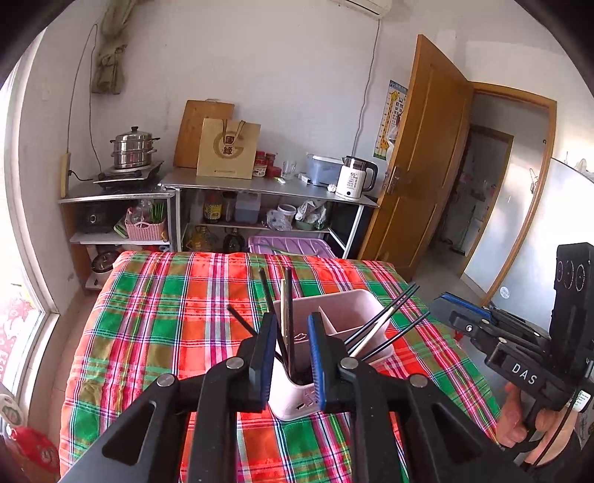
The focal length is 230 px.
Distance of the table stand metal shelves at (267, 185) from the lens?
115.2 centimeters
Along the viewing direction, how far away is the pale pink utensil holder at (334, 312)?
30.1 centimeters
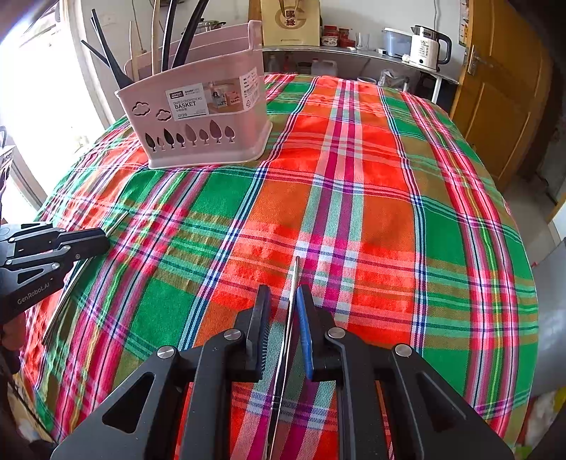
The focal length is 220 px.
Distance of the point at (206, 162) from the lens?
20.9 centimeters
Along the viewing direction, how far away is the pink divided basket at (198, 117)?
16.9 centimeters
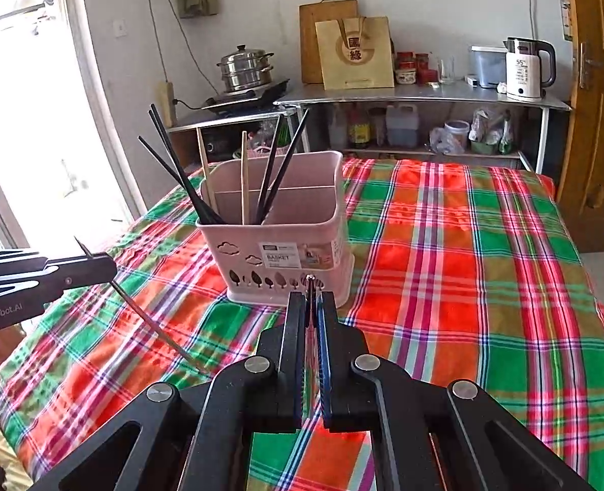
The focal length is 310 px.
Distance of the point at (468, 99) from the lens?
90.6 centimeters
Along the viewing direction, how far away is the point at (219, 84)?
166.8 centimeters
